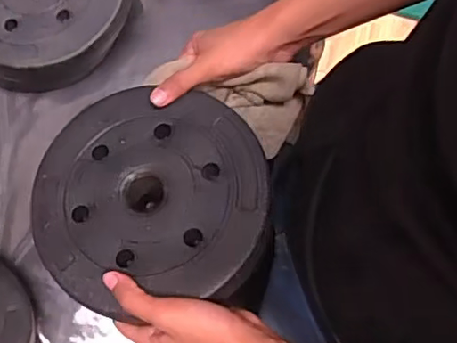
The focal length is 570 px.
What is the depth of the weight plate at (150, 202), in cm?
44.3
